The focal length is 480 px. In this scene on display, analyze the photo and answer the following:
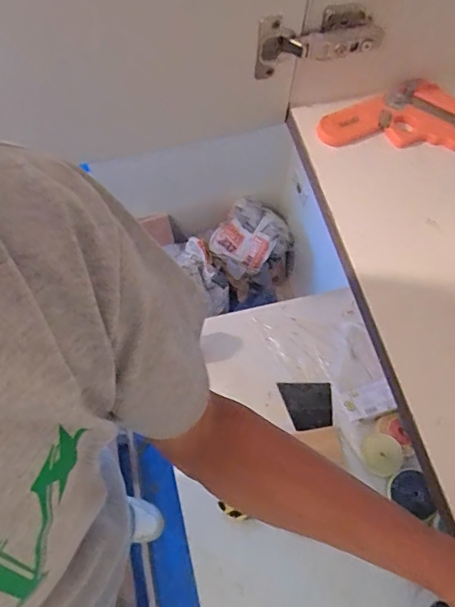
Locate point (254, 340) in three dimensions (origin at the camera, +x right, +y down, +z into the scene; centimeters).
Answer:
(6.0, 8.1, 106.3)

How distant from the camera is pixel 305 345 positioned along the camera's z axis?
1.062 metres

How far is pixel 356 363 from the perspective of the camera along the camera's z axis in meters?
1.031

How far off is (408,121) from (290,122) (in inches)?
4.86

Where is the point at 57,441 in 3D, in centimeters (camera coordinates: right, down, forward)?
(-8.0, 6.5, 23.2)

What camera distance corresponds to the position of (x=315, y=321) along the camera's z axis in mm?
1075

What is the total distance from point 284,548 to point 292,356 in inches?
14.57

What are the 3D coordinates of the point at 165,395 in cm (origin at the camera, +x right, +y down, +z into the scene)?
(-3.9, 5.8, 31.0)

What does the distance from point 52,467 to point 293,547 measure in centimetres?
76.4

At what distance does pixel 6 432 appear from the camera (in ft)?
0.650

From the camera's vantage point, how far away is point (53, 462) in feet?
0.758

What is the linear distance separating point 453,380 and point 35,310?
0.338 meters

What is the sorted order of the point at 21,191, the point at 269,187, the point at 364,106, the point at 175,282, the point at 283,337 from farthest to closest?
the point at 269,187, the point at 283,337, the point at 364,106, the point at 175,282, the point at 21,191

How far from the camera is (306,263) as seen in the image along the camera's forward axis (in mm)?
1914

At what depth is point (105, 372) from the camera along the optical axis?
256 millimetres

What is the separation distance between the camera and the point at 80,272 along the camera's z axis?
0.728ft

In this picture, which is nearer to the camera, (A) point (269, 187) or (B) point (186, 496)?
(B) point (186, 496)

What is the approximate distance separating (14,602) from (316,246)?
167.4 cm

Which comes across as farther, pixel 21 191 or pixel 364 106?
pixel 364 106

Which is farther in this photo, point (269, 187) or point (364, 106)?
point (269, 187)

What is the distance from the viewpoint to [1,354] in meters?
0.191

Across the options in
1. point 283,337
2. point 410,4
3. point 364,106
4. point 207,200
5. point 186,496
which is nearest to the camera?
point 364,106

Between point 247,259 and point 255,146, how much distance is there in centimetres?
40.3
